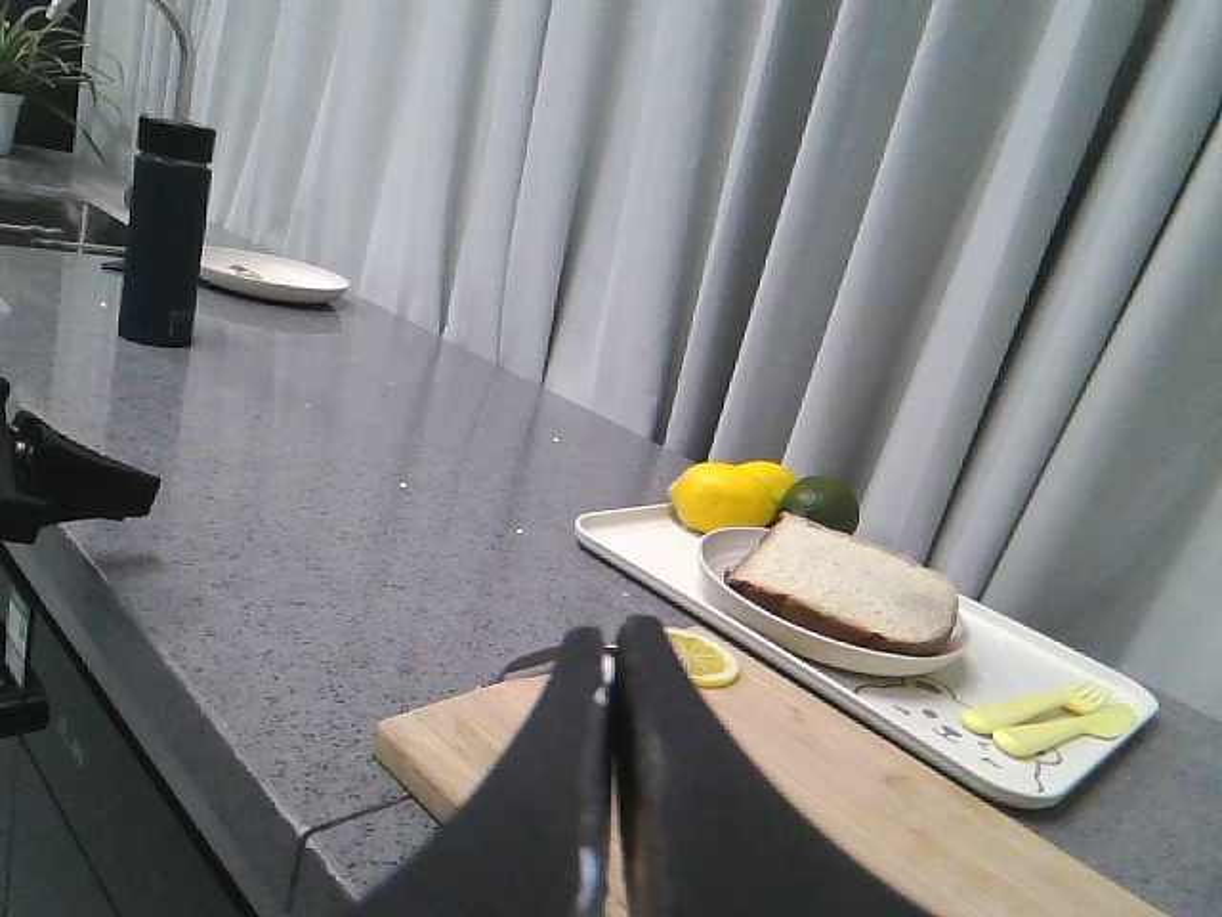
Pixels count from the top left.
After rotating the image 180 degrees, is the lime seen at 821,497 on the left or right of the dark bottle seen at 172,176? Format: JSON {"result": "left"}
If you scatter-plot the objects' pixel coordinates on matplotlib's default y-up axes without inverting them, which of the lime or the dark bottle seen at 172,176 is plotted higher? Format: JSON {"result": "the lime"}
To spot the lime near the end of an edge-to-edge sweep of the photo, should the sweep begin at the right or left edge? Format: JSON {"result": "left"}
